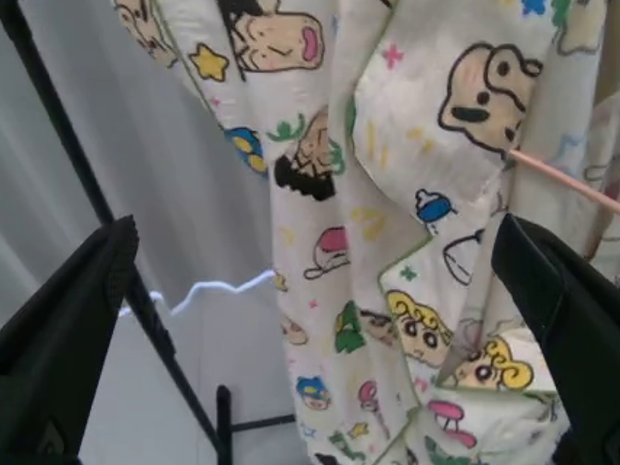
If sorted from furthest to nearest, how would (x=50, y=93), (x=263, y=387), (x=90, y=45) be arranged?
(x=263, y=387)
(x=90, y=45)
(x=50, y=93)

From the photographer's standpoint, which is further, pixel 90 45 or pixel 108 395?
pixel 108 395

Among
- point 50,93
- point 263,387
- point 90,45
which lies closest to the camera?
point 50,93

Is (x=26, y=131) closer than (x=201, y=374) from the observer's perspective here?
Yes

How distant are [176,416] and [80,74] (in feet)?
3.074

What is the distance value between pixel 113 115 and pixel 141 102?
0.082m

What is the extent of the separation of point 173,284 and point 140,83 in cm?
69.5

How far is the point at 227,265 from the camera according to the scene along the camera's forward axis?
1577mm

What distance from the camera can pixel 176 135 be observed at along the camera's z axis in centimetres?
125.3

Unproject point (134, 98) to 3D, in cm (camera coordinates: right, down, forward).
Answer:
(-44.1, -33.7, 116.9)

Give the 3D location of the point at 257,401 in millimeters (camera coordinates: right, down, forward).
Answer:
(-148, 481, 1320)

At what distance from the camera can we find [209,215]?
144.0 centimetres

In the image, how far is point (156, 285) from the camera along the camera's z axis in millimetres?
1538

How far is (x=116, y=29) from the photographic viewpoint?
1060mm

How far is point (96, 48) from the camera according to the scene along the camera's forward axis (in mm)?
1078

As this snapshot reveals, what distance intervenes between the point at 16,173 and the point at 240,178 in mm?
617

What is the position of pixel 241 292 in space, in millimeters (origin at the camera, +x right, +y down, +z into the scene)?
(-237, 212, 1629)

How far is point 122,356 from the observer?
147.2cm

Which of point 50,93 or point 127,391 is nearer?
point 50,93

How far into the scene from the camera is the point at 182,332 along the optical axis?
5.019ft

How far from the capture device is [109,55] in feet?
3.594

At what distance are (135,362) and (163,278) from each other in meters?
0.282

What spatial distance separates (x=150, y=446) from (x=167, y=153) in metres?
0.802
